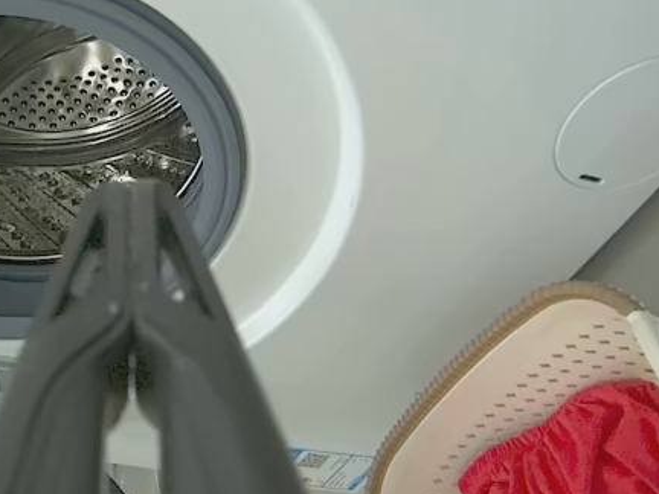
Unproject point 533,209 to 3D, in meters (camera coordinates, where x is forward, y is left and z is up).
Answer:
(0.620, -0.145, 0.030)

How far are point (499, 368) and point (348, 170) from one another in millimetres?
182

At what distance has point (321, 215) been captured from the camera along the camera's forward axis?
0.592m

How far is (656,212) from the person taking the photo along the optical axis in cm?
67.5

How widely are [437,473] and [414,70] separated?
34.0cm

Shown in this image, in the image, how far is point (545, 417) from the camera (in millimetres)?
652

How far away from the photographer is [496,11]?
48.4cm

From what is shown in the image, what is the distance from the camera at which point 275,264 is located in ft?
2.032

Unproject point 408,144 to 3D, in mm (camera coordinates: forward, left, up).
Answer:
(540, -51, 71)

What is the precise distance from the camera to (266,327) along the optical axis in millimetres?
649

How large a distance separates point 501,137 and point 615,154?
3.71 inches

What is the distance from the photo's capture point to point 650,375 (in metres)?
0.615

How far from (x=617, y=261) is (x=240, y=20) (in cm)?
39.3

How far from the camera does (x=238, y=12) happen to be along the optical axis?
45.6cm

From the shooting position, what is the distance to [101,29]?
0.437m

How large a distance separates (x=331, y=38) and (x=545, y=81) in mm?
153

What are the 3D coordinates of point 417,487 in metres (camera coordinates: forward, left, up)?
(0.669, -0.064, -0.192)
